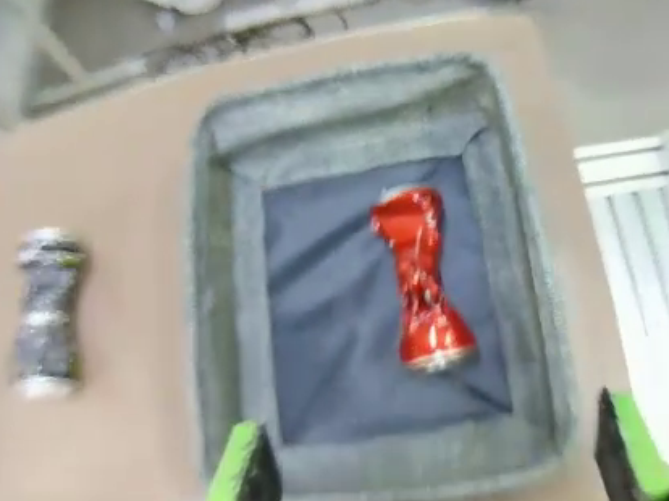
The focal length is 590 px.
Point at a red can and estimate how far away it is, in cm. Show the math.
Pixel: (416, 275)
Opposite edges: (402, 188), (442, 368)
Apparent size = √((442 - 402)² + (368 - 188)²) = 184 px
True size ≈ 12.1 cm
Depth = focal length × true size / apparent size = 590 × 12.1 / 184 = 38.8 cm
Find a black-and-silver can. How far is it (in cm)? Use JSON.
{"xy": [49, 311], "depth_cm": 40.2}
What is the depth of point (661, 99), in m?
1.402
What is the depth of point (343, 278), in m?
0.423
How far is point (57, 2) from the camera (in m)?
1.725
